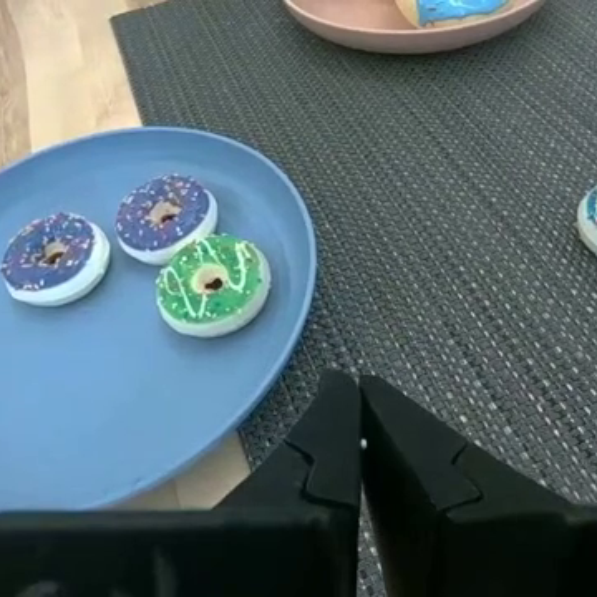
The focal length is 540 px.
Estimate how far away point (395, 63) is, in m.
0.347
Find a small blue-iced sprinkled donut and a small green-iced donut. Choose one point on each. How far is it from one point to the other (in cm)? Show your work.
Small blue-iced sprinkled donut: pixel (58, 254), depth ≈ 24.8 cm
Small green-iced donut: pixel (213, 282), depth ≈ 22.8 cm
Offset across the image ≈ 7.6 cm
Depth offset = 24.8 - 22.8 = 2.0 cm
Total distance = √(offset across the image² + depth offset²) = √(7.6² + 2.0²) = 7.9 cm
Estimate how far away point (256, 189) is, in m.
0.260
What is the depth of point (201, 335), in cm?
22.5
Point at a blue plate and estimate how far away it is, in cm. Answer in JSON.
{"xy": [22, 407], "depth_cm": 21.5}
